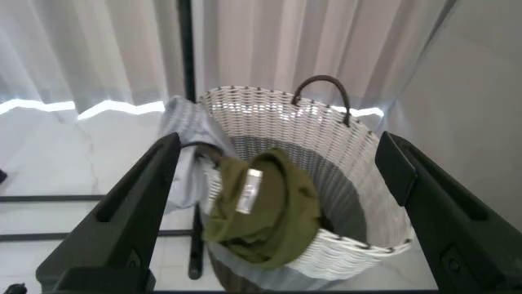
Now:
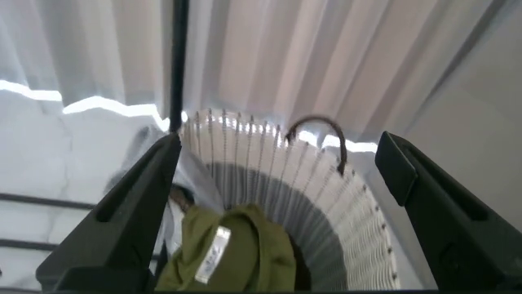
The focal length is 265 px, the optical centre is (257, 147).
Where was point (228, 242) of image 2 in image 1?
[260, 178]
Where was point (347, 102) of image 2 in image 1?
[344, 69]
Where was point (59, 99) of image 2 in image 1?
[72, 107]
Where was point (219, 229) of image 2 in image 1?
[250, 170]
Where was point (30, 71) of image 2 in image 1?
[41, 85]
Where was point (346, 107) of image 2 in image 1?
[343, 75]
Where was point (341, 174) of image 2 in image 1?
[347, 126]
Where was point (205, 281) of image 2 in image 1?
[246, 212]
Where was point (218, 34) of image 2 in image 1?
[212, 22]
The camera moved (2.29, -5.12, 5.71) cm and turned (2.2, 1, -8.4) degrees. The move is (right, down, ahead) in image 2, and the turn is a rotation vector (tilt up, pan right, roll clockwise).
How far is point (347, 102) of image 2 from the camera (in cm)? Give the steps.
In image 1: (344, 69)
Lens distortion: small
Without the rotation = (344, 69) rotated by (-2.2, -1, 8.4) degrees = (348, 93)
Shift in y = 93 − 102 = -9 px, too small to triangulate
Depth by eye ≈ 124.2 cm
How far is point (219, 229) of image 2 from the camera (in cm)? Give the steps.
In image 1: (250, 170)
Lens distortion: small
Without the rotation = (250, 170) rotated by (-2.2, -1, 8.4) degrees = (241, 179)
Shift in y = 179 − 229 = -50 px
Pixels from centre = 179 − 147 = 32 px
Depth = (focal length × move down − pixels from centre × move ahead) ÷ shift = (265 × (-5.12) − 32 × 5.71) ÷ (-50) = (-1356.8 − 182.72) ÷ (-50) = -1539.52 ÷ (-50) = 30.8 cm
